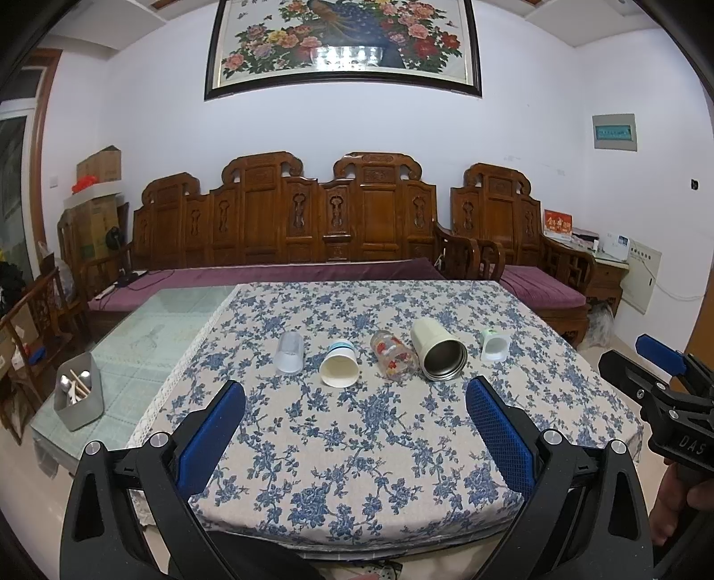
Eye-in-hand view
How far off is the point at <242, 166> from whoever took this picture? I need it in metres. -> 1.430 m.
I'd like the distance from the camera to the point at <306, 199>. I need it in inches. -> 59.5 in.
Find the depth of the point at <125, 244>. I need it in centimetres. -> 141.7 cm.
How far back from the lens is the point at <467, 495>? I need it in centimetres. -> 27.7 cm.
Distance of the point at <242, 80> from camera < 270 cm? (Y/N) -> Y.
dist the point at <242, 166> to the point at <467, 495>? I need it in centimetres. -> 179.8 cm.
